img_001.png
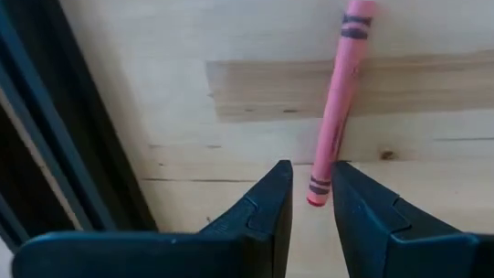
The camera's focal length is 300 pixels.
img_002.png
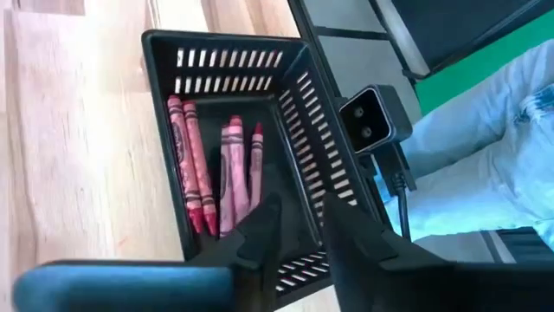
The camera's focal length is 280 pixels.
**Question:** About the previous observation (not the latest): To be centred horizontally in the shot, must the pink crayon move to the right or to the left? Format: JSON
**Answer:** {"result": "left"}

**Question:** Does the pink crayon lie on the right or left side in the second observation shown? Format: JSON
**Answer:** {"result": "left"}

